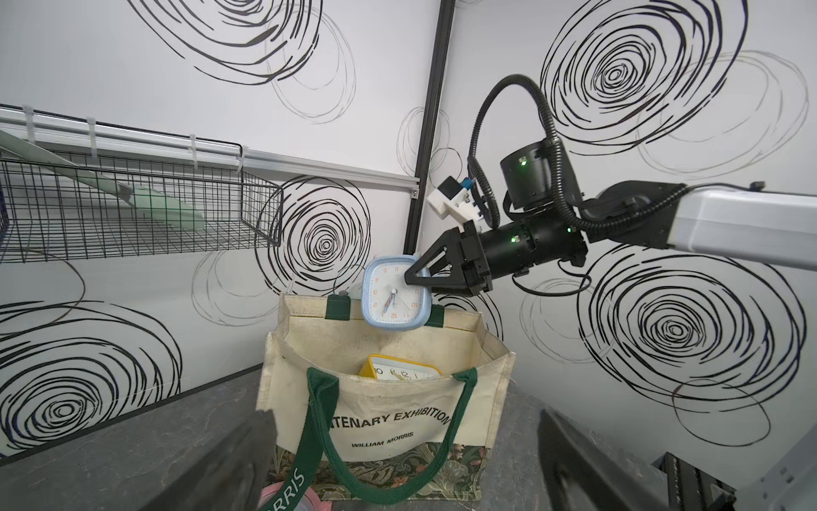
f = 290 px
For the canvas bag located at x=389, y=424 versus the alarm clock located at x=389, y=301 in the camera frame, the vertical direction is down.
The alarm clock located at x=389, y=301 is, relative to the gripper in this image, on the left.
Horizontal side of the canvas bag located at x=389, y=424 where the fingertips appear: right
